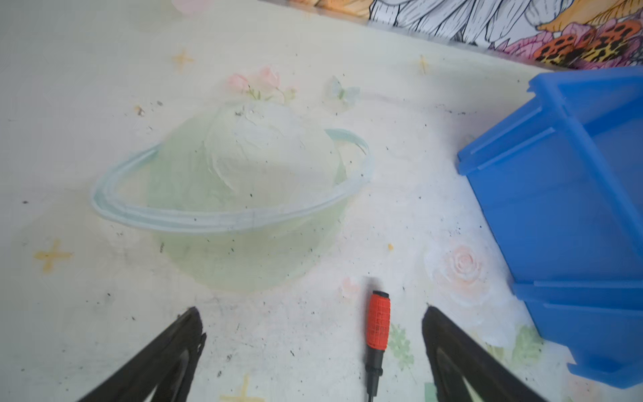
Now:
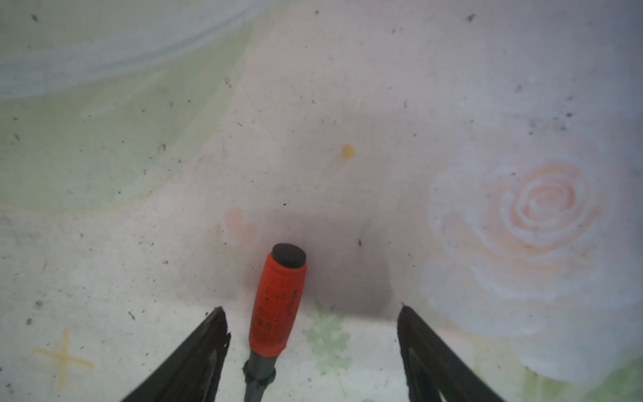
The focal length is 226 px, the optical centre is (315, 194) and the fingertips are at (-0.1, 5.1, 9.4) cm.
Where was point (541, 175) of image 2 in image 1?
[459, 251]
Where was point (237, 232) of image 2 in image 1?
[349, 289]
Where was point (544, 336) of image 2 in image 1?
[485, 323]
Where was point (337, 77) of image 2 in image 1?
[380, 217]
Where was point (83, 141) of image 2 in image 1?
[269, 249]
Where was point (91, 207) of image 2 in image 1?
[271, 285]
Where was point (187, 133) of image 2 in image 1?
[322, 242]
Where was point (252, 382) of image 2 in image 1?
[375, 371]
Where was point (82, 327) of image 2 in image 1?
[258, 370]
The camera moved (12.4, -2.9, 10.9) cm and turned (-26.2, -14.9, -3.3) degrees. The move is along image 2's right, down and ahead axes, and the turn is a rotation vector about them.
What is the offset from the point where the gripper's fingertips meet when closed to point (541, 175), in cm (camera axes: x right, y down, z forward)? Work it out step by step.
In image 1: (459, 251)
Lens distortion: small, but non-square pixels can throw off triangulation
Depth ≈ 9.6 cm
Right of the camera = (x − centre x) × depth ÷ focal length = (541 − 315) × 9.6 ÷ 226 = 9.6 cm
Down from the camera = (y − centre y) × depth ÷ focal length = (175 − 194) × 9.6 ÷ 226 = -0.8 cm
From the fingertips = (right, down, depth) − fingertips = (9.6, -0.8, 9.6) − (-0.1, 5.1, 9.4) = (9.7, -5.9, 0.2) cm
Is that point where the fingertips would close? no
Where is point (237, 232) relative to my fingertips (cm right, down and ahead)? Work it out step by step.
In image 1: (349, 289)
Lens distortion: small
With the camera's turn undone = (349, 289) rotated by (26.2, 14.9, 3.3) degrees = (406, 186)
Shift in x = 406 − 237 = 169 px
Pixels from centre = 406 − 315 = 91 px
Depth = (focal length × move right − pixels from centre × move ahead) ÷ shift = (226 × 12.4 − 91 × 10.9) ÷ 169 = (2802.4 − 991.9) ÷ 169 = 1810.5 ÷ 169 = 10.7 cm
Right of the camera = (x − centre x) × depth ÷ focal length = (237 − 315) × 10.7 ÷ 226 = -3.7 cm
Down from the camera = (y − centre y) × depth ÷ focal length = (232 − 194) × 10.7 ÷ 226 = 1.8 cm
From the fingertips = (right, down, depth) − fingertips = (-3.7, 1.8, 10.7) − (-0.1, 5.1, 9.4) = (-3.6, -3.3, 1.3) cm
Is that point where the fingertips would close? no
